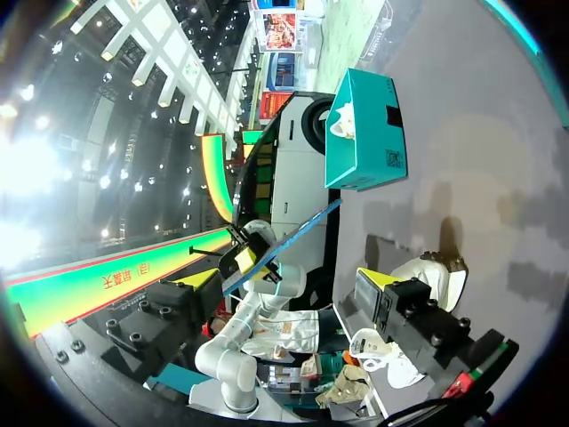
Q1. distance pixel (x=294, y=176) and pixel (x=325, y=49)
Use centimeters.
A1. 452.6 centimeters

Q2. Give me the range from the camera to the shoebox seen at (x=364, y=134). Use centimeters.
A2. 38.3 centimeters

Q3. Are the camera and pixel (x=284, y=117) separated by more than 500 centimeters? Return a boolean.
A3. False

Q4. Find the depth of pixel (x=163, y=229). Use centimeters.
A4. 544.9 centimeters

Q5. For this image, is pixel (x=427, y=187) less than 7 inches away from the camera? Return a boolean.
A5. False

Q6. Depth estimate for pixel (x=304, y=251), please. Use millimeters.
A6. 2669 millimeters

